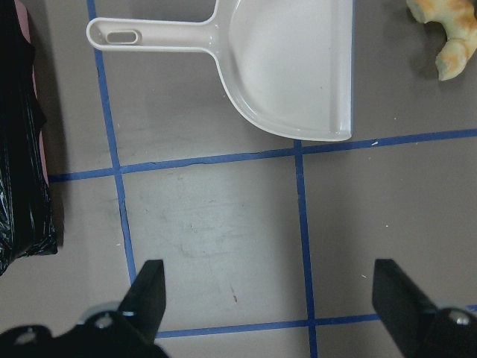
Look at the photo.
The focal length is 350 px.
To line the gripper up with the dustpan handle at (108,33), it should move 0.15 metres left and 0.14 metres up.
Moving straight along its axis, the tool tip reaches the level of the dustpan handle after 0.22 metres.
